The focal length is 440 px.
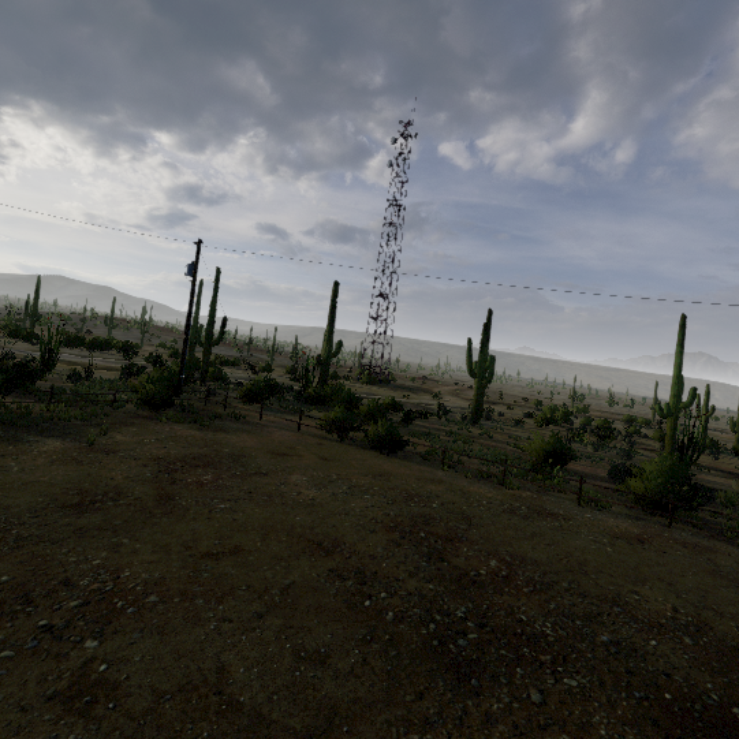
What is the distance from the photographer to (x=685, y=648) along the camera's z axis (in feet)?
22.8

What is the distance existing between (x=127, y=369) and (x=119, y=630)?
30.3 m

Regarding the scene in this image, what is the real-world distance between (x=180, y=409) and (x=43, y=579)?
15.5 m

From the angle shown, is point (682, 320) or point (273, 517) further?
point (682, 320)

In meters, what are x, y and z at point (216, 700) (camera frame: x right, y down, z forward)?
(-1.61, 3.46, 4.81)

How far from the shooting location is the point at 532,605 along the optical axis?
753cm

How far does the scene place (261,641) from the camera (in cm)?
576

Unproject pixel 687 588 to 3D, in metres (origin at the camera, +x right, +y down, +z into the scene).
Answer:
(6.49, 4.44, 9.22)

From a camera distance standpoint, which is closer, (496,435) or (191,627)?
(191,627)

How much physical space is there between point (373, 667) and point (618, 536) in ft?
31.3

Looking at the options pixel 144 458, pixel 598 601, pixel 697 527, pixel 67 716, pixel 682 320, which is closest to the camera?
pixel 67 716

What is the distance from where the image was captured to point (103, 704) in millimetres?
4576

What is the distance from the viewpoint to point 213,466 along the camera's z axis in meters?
13.5

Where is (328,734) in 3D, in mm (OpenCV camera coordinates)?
(-411, 3630, 4595)

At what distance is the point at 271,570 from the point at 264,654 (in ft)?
6.92

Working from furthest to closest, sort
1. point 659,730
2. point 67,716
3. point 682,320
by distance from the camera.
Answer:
1. point 682,320
2. point 659,730
3. point 67,716

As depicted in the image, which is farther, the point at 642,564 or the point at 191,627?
the point at 642,564

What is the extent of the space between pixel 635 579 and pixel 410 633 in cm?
565

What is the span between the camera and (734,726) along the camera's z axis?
5491 millimetres

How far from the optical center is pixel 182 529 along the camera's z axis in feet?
28.7

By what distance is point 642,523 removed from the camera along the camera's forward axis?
555 inches

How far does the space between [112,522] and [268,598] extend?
4018 millimetres

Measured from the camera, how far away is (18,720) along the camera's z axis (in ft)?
14.0
